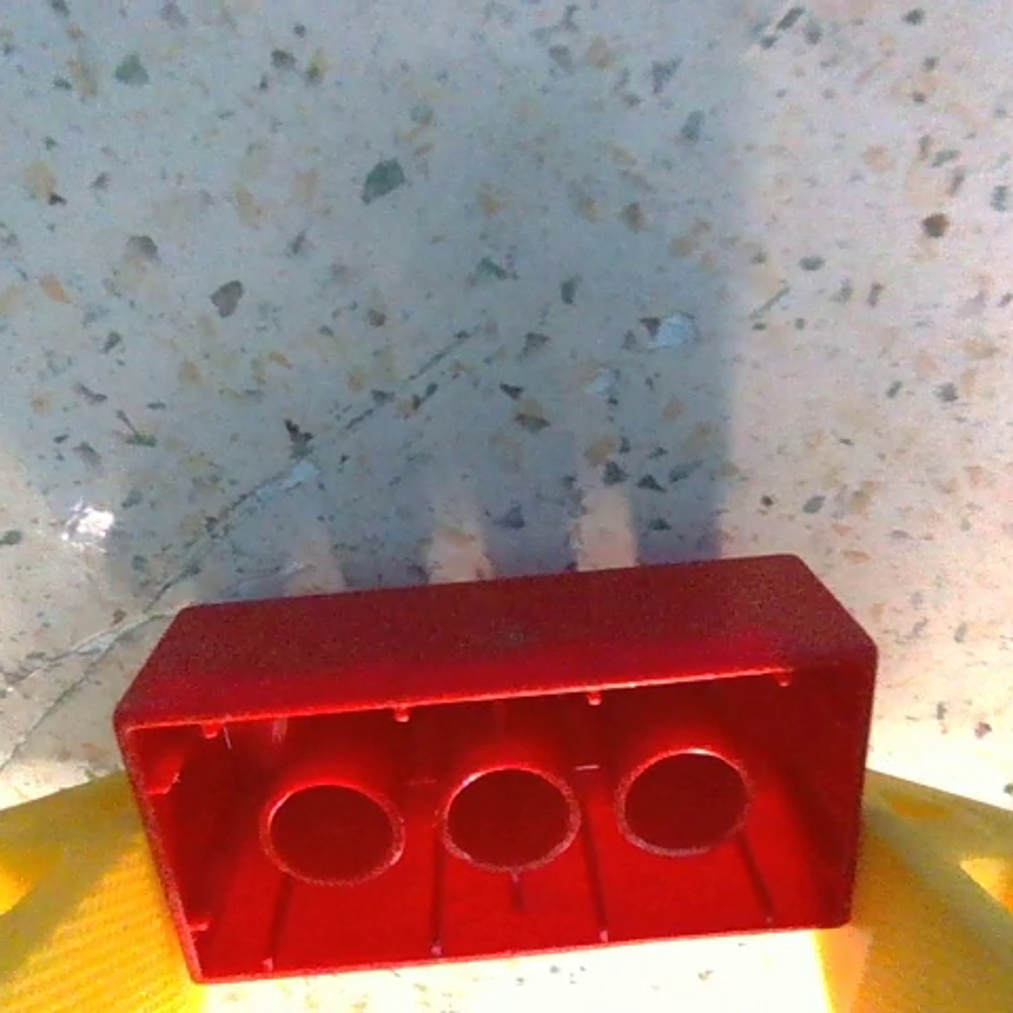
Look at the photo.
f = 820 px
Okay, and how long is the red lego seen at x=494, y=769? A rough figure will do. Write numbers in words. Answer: Six centimetres
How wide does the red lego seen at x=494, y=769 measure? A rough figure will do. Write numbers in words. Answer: Four centimetres
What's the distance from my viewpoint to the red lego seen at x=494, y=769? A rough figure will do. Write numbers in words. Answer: Seven centimetres
